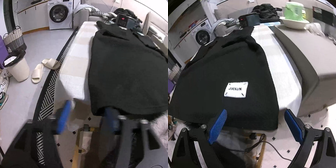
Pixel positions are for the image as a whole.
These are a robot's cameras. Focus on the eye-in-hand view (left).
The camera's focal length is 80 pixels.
Which of the two, the black appliance at [123, 20] or the black knitted garment at [127, 67], is further from the camera?
a) the black appliance
b) the black knitted garment
a)
Estimate the distance from the camera to pixel [55, 75].
a) 80.5 cm
b) 23.2 cm
c) 35.2 cm
d) 53.2 cm
a)
Work out how far the white-covered table at [75, 72] is from the camera's viewpoint.
a) 32.4 cm
b) 52.7 cm
c) 19.9 cm
c)
Is pixel [150, 54] in excess of 50 cm from the lens?
a) Yes
b) No
b)
Pixel [74, 59] further away than pixel [53, 45]?
a) No
b) Yes
a)
